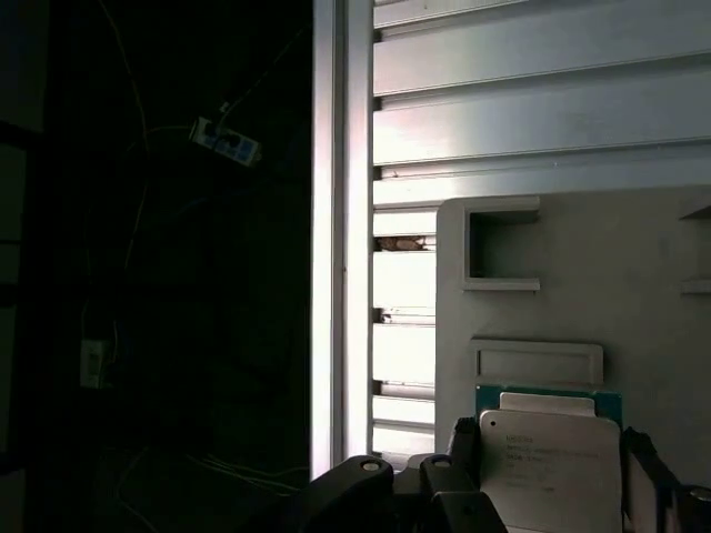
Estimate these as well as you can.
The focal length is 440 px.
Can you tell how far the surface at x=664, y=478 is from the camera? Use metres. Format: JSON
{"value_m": 0.126}
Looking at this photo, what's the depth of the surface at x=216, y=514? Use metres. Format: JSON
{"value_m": 1.157}
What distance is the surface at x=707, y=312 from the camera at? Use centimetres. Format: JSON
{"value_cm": 16.6}
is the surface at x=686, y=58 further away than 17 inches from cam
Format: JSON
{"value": false}
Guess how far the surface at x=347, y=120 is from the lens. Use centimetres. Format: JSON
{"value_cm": 22.9}
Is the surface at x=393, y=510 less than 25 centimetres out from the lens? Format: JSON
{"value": true}
